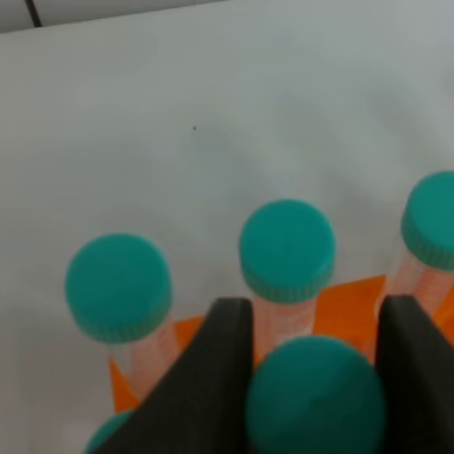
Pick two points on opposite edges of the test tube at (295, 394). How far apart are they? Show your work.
Actual size ≈ 1.9 cm
Opposite edges: (247, 394), (383, 394)
Apparent size = 383 - 247 = 136 px
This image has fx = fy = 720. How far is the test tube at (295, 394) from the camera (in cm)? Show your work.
Distance from the camera = focal length · actual size / apparent size = 720 · 1.9 / 136 = 10.1 cm
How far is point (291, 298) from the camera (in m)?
0.148
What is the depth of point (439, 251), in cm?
15.2
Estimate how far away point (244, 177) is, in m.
0.293
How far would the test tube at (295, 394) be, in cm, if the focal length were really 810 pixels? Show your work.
Distance from the camera = focal length · actual size / apparent size = 810 · 1.9 / 136 = 11.3 cm
